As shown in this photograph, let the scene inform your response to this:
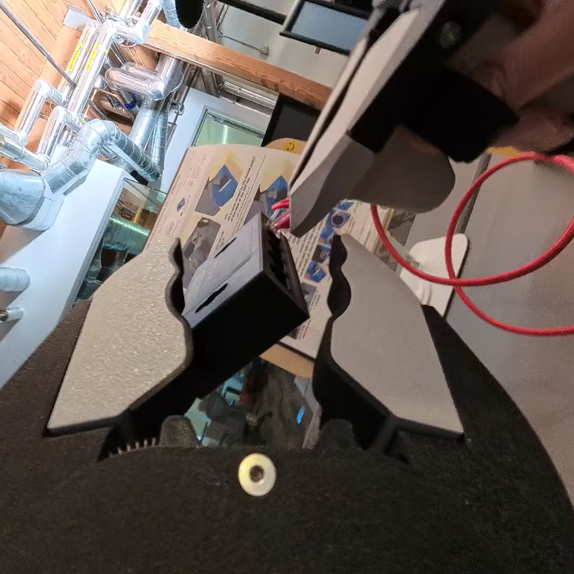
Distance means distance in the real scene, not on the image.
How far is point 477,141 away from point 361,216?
35.1cm

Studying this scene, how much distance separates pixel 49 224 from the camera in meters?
2.481

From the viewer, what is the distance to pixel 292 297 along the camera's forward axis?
4.09 inches

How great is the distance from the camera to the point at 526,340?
338 millimetres

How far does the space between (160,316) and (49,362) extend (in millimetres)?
26

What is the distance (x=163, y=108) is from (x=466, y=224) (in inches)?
153.51

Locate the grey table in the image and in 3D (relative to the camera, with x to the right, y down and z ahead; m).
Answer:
[552, 407], at (0.221, 0.098, 0.296)

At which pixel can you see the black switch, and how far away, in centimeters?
(244,291), 9.8 centimeters

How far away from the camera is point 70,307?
2.665m

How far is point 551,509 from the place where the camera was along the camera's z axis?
57 millimetres

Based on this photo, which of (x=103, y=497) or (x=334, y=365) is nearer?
(x=103, y=497)

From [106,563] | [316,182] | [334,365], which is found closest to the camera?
[106,563]

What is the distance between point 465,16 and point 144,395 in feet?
0.411

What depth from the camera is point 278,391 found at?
15.787 ft

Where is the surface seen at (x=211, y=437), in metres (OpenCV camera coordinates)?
(-1.216, 2.273, 5.014)

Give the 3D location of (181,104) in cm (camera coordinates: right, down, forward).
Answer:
(-140.1, -241.6, 372.0)

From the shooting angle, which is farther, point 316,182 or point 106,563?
point 316,182

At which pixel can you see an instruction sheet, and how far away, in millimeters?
(224,191), 522 millimeters

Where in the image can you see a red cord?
(484, 239)

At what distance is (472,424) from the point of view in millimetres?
68

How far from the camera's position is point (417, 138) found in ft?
0.384
